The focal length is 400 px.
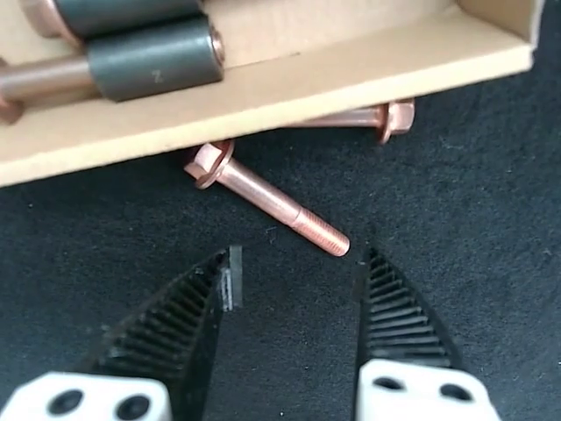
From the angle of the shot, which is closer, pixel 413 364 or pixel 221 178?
pixel 413 364

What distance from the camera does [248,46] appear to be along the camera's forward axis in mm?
120

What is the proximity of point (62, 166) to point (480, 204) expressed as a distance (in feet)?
0.436

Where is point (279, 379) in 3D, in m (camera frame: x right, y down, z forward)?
(0.003, 0.081, 0.184)

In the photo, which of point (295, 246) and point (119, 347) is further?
point (295, 246)

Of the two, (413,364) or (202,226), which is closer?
(413,364)

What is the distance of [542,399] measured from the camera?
18.5 centimetres

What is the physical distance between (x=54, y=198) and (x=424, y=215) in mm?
135

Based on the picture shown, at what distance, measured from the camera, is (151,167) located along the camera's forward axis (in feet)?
0.463

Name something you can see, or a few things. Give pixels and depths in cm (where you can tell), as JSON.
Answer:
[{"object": "shiny copper bolt", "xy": [277, 199], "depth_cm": 14.1}, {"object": "cardboard box", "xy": [263, 88]}, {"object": "fuzzy black table", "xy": [474, 246], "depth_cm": 15.0}]

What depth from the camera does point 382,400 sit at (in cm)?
7.3

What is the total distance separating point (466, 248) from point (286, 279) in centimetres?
7.0

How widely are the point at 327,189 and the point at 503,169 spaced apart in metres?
0.060

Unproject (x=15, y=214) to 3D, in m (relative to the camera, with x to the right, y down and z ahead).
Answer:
(-0.095, 0.004, 0.148)

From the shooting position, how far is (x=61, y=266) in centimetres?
15.7

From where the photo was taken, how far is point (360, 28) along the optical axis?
0.117 meters

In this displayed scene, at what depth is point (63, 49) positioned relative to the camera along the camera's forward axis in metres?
0.118

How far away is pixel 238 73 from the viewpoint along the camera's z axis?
0.383 ft
